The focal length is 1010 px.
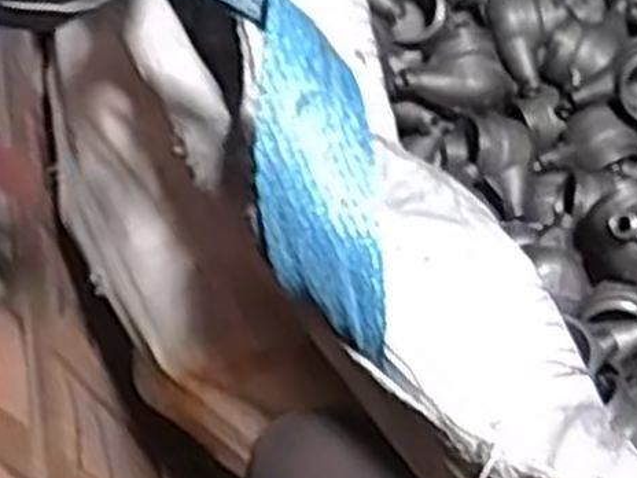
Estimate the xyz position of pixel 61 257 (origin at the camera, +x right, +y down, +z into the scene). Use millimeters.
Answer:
(-223, 17, 976)

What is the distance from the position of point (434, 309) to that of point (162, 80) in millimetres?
264

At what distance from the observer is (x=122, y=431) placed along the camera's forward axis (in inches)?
39.91

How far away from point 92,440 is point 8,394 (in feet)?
0.549

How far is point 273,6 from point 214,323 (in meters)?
0.311

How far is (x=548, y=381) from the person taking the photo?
60.8cm

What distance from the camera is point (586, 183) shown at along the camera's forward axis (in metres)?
1.037

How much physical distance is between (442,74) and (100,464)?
0.509 meters

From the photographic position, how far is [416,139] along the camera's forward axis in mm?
1130

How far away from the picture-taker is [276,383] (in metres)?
0.727

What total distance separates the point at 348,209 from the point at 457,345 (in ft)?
0.518

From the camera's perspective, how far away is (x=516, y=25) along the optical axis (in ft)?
3.691

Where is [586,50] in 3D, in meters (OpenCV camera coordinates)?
(0.304, -0.216, 1.119)

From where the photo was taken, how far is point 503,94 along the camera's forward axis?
3.624ft

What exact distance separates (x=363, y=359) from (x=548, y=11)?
0.708 metres

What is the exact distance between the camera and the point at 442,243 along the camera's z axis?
0.654m

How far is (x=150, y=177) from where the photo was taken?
33.66 inches

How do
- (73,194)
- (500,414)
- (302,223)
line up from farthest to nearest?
1. (73,194)
2. (500,414)
3. (302,223)

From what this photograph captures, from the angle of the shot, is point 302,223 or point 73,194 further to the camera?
point 73,194

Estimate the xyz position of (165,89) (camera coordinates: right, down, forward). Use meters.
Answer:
(-0.102, -0.104, 0.750)

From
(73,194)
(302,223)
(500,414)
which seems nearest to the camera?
(302,223)

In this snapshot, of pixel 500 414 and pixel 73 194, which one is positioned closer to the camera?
pixel 500 414
